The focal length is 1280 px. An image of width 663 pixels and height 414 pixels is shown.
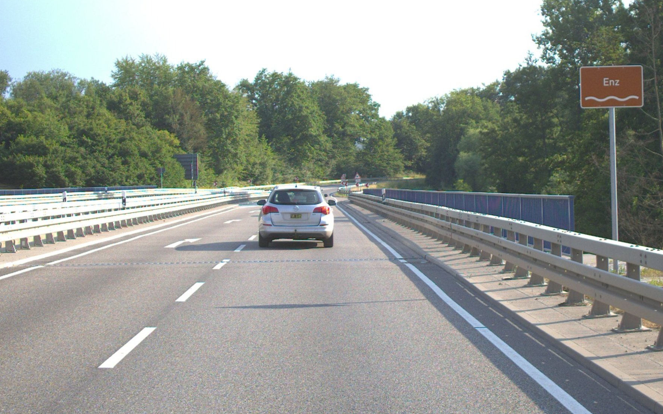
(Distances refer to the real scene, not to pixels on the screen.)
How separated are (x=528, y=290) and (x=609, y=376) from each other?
7.13 m

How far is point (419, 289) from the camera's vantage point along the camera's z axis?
1807 centimetres

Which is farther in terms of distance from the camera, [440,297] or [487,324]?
[440,297]

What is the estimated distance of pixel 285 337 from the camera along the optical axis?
491 inches

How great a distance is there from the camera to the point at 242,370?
33.3 ft

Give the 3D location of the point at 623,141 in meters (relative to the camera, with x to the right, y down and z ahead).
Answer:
(14.43, -3.19, 62.97)

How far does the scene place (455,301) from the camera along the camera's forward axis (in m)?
16.4

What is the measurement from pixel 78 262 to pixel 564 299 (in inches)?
429

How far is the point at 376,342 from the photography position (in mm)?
12272

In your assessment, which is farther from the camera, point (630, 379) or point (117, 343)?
point (117, 343)

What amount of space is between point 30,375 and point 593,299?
7.40 metres

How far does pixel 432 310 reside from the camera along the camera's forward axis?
1521 cm

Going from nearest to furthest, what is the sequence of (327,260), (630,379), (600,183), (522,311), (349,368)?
(630,379) < (349,368) < (522,311) < (327,260) < (600,183)

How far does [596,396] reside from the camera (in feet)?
29.8

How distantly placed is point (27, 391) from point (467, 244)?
60.6ft

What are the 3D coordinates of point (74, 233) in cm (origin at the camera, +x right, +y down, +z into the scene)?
(-646, 67, 3205)

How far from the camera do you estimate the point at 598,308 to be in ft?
47.3

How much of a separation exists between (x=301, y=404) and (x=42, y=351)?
3559mm

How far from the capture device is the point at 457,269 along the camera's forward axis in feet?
72.1

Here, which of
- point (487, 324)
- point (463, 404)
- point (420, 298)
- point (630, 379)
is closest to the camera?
point (463, 404)

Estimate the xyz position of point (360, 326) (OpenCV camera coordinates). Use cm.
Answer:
(31, 126, 1351)

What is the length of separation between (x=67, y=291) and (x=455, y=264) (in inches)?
304

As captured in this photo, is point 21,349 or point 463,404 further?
point 21,349
